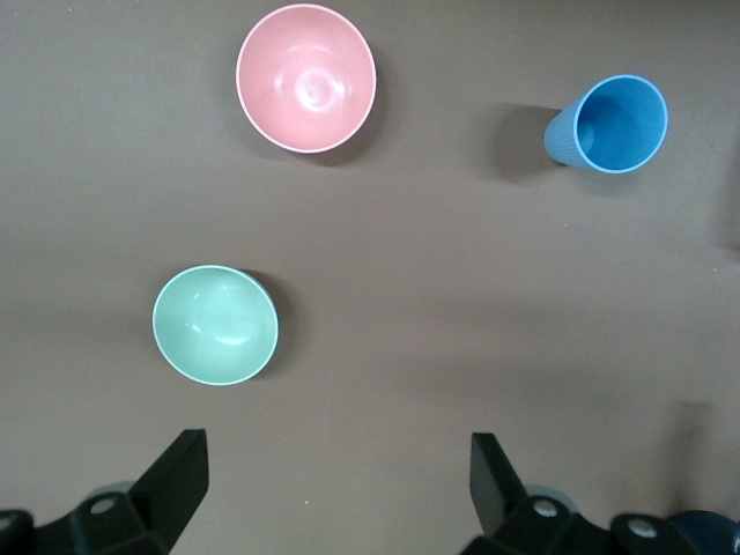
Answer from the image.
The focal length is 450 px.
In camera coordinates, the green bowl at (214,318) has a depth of 52.6 centimeters.
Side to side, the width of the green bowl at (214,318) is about 13.3 centimeters.
